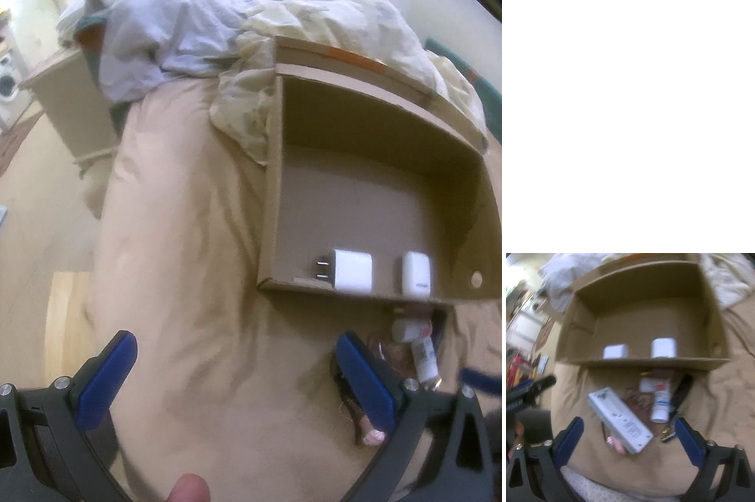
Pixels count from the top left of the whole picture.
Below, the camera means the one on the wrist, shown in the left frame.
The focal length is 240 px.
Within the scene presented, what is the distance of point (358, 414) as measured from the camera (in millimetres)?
175

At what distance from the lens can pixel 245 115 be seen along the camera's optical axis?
0.27 m

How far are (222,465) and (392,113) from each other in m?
0.38

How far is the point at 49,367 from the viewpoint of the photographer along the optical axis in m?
0.42

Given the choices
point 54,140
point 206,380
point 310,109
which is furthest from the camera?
point 54,140

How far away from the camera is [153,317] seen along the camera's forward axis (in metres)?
0.20

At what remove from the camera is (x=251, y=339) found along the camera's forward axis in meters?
0.20

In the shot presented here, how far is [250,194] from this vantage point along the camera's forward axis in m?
0.27

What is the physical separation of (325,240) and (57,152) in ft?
4.89

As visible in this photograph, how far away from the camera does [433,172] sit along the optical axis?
251mm

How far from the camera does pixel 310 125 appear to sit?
0.23 metres

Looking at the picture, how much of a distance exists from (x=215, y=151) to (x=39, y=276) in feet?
3.02

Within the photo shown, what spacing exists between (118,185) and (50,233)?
0.83 metres

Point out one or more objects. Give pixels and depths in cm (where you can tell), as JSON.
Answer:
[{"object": "light blue cloth", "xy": [161, 42]}, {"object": "washing machine", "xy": [6, 82]}, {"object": "open cardboard box", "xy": [363, 119], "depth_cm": 20.4}, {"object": "white tube", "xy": [423, 353], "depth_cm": 18.5}]

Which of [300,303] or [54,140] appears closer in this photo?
[300,303]

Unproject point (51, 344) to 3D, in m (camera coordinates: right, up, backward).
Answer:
(-0.551, -0.253, -0.447)

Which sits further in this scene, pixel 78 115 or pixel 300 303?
pixel 78 115

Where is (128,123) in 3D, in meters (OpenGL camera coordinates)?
(-0.203, 0.220, -0.321)
